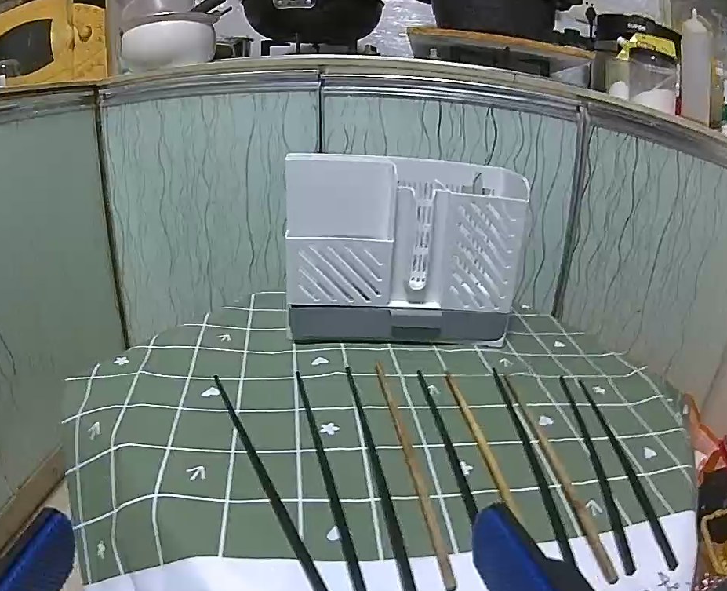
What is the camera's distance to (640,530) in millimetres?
324

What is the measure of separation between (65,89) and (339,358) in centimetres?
70.5

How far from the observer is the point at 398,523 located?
31.5 centimetres

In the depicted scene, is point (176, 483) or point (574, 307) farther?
point (574, 307)

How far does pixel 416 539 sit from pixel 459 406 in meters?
0.167

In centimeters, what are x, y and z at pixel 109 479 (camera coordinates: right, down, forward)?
(-20.0, 14.2, 32.3)

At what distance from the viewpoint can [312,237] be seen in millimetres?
468

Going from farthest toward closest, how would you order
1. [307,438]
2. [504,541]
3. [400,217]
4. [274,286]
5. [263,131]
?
[274,286] → [263,131] → [400,217] → [307,438] → [504,541]

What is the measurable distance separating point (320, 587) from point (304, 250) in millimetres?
309

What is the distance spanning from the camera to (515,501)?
0.346m

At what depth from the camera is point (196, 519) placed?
0.959 feet

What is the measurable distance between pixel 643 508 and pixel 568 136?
60.7 centimetres

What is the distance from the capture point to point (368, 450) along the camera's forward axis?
381 mm

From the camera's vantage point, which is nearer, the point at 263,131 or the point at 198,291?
the point at 263,131

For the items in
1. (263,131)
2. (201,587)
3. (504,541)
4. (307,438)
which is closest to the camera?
(504,541)

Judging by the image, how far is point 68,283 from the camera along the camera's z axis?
0.798m

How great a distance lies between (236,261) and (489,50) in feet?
2.321

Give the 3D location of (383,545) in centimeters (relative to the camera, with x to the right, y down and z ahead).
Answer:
(1.8, 16.7, 29.7)

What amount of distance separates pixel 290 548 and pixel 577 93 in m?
0.804

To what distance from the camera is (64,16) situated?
2.826ft

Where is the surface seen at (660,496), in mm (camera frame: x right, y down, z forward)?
(289, 166, 361)

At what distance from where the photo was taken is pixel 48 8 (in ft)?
2.789

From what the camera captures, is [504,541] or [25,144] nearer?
[504,541]
